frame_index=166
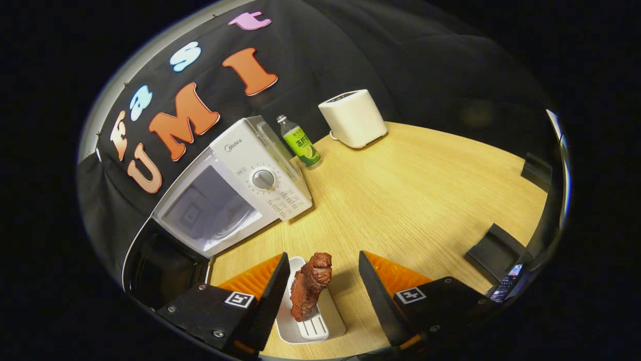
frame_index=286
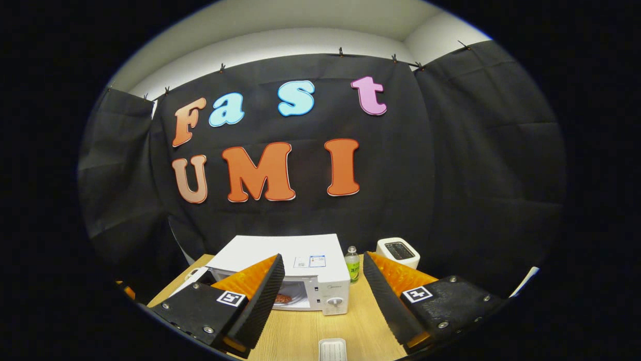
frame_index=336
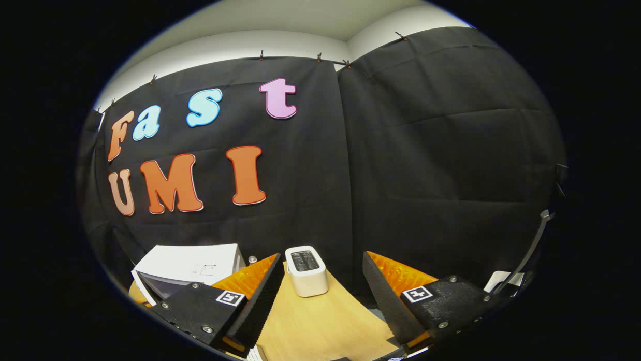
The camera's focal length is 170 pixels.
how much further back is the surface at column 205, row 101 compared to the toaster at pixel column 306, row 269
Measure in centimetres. 8.6 cm
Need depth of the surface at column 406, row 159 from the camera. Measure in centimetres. 67.0 cm
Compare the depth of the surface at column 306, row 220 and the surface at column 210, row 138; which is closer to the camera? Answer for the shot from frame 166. the surface at column 306, row 220
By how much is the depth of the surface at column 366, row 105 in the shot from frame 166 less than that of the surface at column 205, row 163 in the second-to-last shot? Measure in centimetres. 33.5 cm
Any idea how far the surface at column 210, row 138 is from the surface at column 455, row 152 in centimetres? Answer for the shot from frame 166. 88.7 cm
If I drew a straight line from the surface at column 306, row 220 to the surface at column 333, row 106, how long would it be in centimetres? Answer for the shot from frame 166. 32.5 cm
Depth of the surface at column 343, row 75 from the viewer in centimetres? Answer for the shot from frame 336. 91.0 cm
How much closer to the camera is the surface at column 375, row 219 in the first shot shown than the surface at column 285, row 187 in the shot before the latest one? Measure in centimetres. 52.5 cm
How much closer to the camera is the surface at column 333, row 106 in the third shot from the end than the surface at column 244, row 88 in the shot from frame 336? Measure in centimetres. 26.6 cm
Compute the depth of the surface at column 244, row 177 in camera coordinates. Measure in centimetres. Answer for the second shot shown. 75.1 cm
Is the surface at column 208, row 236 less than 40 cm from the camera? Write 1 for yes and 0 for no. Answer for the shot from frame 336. 0
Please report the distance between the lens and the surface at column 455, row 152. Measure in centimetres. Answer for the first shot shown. 25.0 cm
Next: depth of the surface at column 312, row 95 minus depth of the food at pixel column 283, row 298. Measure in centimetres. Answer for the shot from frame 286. 31.0 cm
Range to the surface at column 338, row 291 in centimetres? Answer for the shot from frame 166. 17.8 cm
